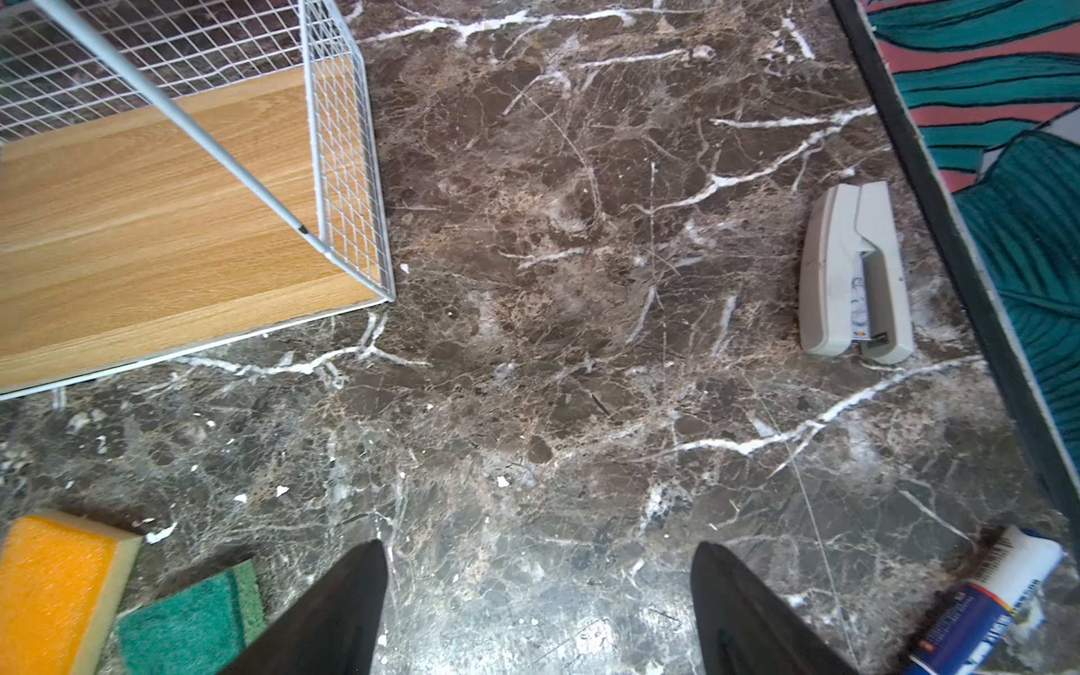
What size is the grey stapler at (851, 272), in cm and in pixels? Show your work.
Physical size ≈ 9.4 cm
Endpoints: (845, 184), (857, 340)
Apparent size = √((857 - 845)² + (340 - 184)²) = 156 px
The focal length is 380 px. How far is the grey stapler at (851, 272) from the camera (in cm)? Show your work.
Depth = focal length · physical size / apparent size = 380 · 9.4 / 156 = 22.9 cm
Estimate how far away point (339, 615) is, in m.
0.074
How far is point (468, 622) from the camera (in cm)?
23.6
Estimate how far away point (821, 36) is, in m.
0.293
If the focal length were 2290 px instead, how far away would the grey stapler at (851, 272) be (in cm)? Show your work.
Depth = focal length · physical size / apparent size = 2290 · 9.4 / 156 = 138.0 cm
